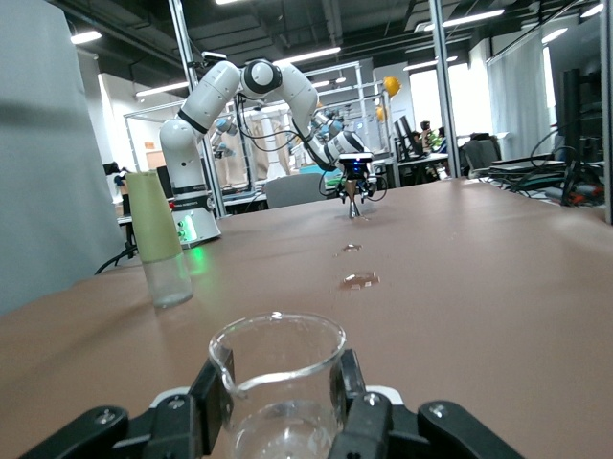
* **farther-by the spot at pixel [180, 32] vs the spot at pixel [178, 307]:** 1.1 meters.
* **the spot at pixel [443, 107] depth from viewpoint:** 1.7 meters.
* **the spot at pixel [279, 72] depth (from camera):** 1.2 meters.
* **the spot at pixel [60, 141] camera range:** 1.7 meters.
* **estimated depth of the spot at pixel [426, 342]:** 0.4 meters.
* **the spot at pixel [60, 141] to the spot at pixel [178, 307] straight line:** 1.5 meters.
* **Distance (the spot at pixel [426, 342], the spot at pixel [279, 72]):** 1.1 meters.
